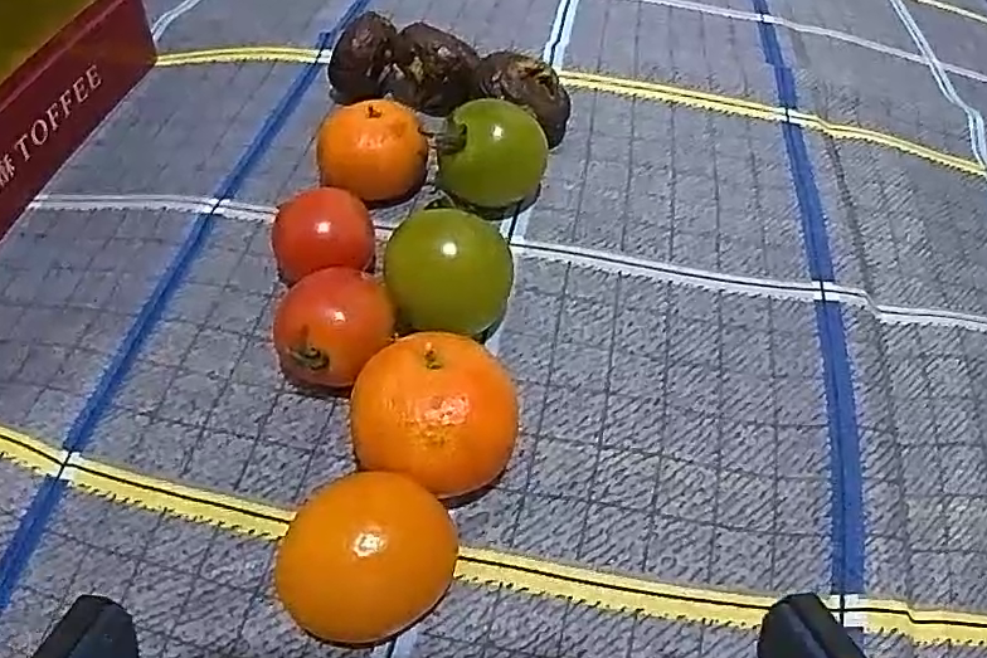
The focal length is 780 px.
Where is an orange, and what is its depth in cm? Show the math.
Location: (366, 557)
Endpoints: (298, 624), (429, 493)
Apparent span = sqrt((429 - 298)**2 + (624 - 493)**2) = 185 px
Physical span ~ 3.9 cm
Depth = focal length * physical span / apparent span = 780 * 3.9 / 185 = 16.4 cm
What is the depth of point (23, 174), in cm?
26.4
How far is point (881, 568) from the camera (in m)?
0.171
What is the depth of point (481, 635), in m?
0.168
